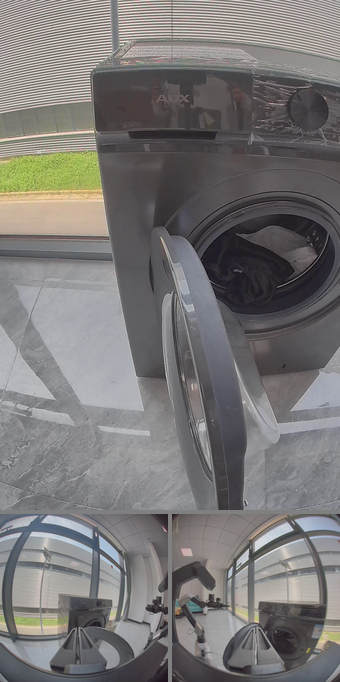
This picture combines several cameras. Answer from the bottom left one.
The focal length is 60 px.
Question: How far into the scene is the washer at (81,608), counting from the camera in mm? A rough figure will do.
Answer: Somewhere near 431 mm.

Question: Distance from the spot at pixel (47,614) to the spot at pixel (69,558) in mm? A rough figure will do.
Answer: They're about 1067 mm apart.

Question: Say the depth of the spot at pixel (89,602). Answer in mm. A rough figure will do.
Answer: It's roughly 485 mm from the lens.

